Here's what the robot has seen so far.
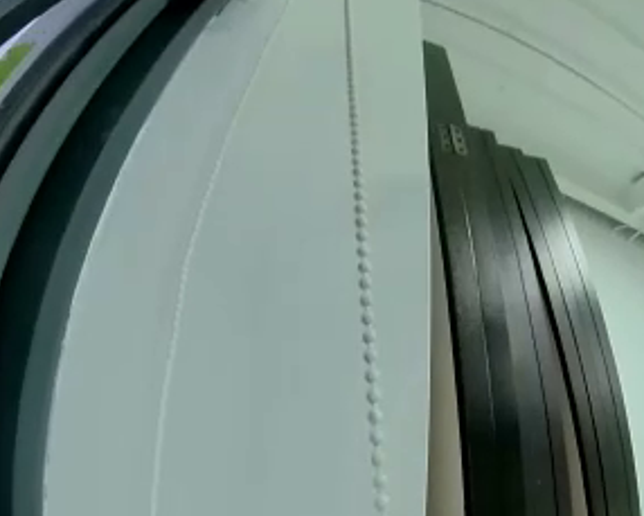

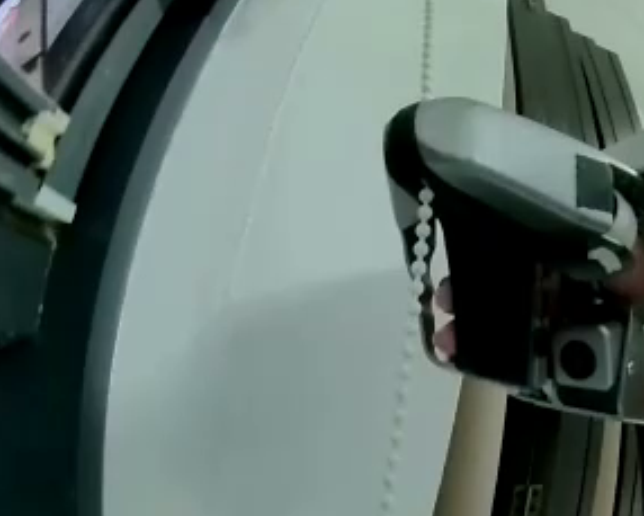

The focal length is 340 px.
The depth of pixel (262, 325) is 221 millimetres.
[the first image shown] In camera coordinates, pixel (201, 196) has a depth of 256 millimetres.
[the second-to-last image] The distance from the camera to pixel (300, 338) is 213 millimetres.
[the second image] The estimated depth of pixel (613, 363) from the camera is 106 millimetres.
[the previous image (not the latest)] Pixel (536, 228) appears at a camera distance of 526 millimetres.
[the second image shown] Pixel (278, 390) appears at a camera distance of 209 millimetres.
